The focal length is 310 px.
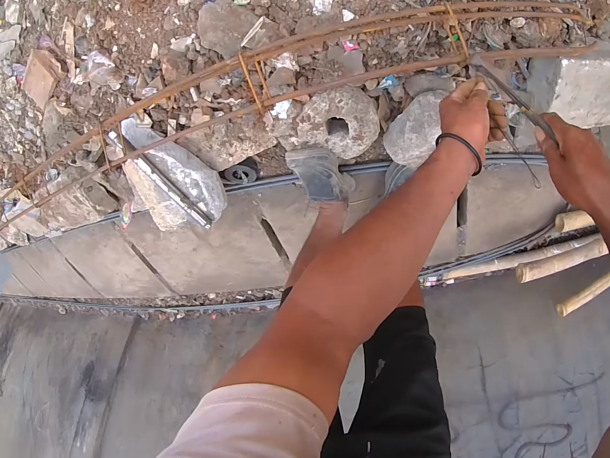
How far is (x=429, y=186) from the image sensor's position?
0.28 m

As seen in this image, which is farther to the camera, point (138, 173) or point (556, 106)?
point (138, 173)

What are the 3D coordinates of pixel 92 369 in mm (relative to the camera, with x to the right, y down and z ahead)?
(-1326, 905, 1457)

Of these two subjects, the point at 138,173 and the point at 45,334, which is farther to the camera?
the point at 45,334

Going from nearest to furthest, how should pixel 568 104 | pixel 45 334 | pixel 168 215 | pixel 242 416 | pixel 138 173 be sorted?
pixel 242 416 → pixel 568 104 → pixel 138 173 → pixel 168 215 → pixel 45 334

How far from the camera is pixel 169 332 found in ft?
4.98

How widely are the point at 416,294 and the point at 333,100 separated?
1.412ft

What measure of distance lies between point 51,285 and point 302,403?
7.835 ft

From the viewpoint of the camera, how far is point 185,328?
1.51 m

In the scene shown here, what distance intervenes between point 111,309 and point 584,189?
217.5 cm

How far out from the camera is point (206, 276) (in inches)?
48.48

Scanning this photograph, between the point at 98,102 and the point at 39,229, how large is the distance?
2.869ft

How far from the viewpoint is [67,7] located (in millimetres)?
375

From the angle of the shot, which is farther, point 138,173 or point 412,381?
point 138,173

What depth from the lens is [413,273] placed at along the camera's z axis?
0.29m

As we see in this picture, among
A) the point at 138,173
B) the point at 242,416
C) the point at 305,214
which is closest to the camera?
the point at 242,416

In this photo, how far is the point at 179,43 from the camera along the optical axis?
44.0cm

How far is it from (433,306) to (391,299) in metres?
0.98

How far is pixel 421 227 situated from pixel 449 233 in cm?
69.7

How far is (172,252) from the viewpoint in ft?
3.65

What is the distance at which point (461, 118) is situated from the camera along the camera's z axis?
300 millimetres

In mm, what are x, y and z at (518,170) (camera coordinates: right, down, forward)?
(624, -160, 732)

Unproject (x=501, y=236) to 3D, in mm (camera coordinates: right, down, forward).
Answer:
(705, 36, 949)
